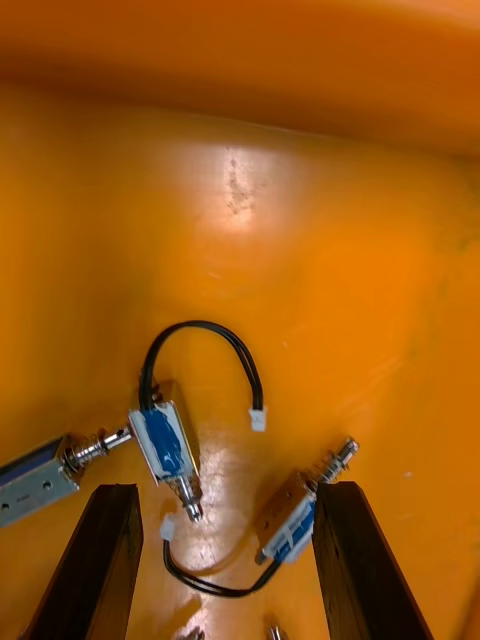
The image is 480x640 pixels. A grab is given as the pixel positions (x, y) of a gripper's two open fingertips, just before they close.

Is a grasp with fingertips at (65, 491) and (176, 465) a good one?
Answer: No

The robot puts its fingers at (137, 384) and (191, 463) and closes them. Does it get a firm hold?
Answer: No

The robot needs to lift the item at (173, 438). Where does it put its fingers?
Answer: [[118, 461], [226, 426]]

